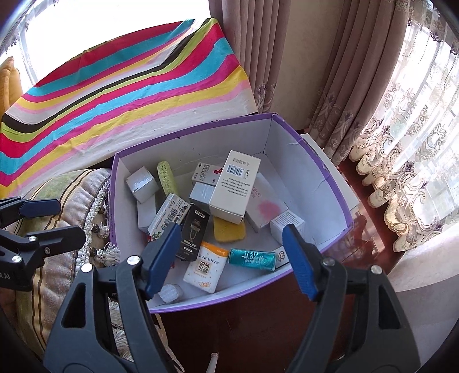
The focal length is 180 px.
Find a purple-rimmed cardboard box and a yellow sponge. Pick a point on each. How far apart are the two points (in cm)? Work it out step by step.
Purple-rimmed cardboard box: pixel (330, 184), depth ≈ 23.6 cm
Yellow sponge: pixel (229, 229), depth ≈ 26.6 cm
Gap in the image plane ≈ 16.6 cm
Depth gap = 26.6 - 23.6 = 3.0 cm
Straight-line distance = √(gap in the image plane² + depth gap²) = √(16.6² + 3.0²) = 16.9 cm
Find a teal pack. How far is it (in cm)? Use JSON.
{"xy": [252, 259], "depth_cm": 23.7}
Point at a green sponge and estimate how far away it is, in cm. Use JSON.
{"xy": [166, 178], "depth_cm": 26.4}
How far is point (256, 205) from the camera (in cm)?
28.9
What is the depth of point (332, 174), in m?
0.374
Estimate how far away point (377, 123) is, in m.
0.645
